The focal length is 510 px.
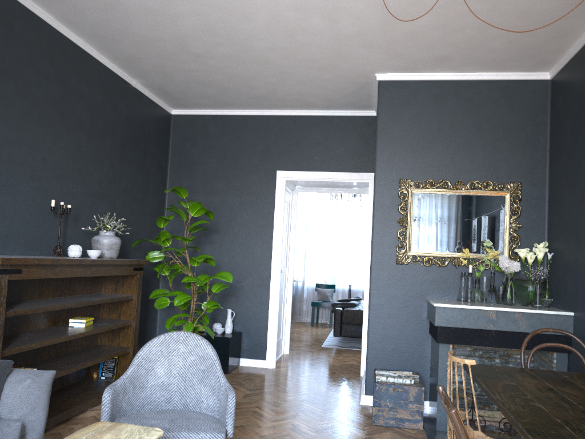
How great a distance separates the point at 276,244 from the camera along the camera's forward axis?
5865 mm

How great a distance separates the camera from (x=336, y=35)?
3937 millimetres

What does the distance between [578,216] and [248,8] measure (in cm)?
283

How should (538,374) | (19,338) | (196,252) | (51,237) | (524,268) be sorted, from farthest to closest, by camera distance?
(196,252), (524,268), (51,237), (19,338), (538,374)

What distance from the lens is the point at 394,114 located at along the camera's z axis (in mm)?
4657

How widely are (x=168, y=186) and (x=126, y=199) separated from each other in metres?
1.01

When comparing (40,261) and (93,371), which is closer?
(40,261)

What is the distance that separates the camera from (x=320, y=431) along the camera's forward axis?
12.2ft

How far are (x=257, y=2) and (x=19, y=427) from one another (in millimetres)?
2922

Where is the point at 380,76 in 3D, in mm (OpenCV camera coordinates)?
(816, -1397, 4681)

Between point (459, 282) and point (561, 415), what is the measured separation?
2.58 m

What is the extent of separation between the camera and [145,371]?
2.70m

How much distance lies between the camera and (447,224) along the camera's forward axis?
177 inches

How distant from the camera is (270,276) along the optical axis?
19.3 ft

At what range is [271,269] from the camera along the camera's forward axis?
589 centimetres

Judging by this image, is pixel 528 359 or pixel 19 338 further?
pixel 19 338

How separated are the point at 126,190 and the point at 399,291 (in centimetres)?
290

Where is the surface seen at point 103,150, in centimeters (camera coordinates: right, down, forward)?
(-176, -72, 473)

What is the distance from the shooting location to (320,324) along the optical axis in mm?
9974

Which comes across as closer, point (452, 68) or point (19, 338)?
point (19, 338)

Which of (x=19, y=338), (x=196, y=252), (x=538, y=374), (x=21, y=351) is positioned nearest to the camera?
(x=538, y=374)

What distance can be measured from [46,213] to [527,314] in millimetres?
3756

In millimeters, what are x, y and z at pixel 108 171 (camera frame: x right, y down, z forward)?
(-1752, -538, 4832)
